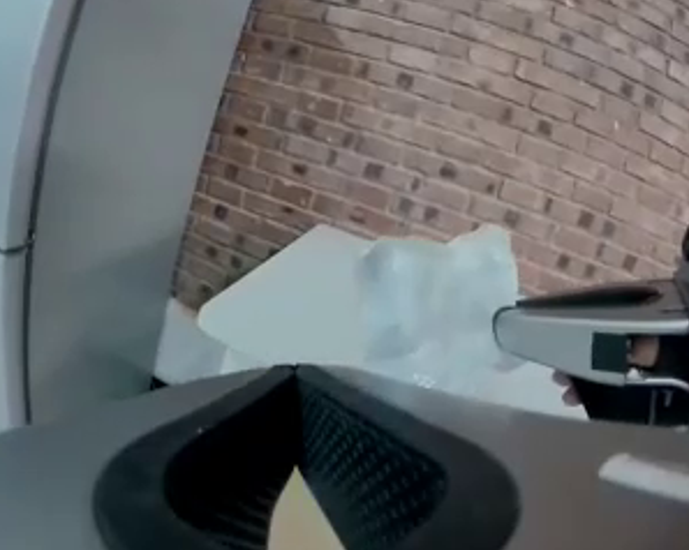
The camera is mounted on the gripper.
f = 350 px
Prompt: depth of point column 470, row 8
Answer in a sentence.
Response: It's 69.8 cm away.

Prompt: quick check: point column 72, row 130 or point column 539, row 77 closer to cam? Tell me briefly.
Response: Going with point column 72, row 130.

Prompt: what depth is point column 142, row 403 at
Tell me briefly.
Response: Estimated at 8.1 cm.

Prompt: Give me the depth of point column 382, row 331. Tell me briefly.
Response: 18.8 cm from the camera.

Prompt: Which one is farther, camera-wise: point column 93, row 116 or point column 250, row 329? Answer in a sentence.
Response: That's point column 93, row 116.

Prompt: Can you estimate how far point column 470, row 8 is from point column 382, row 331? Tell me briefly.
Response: About 90.1 cm, straight-line.

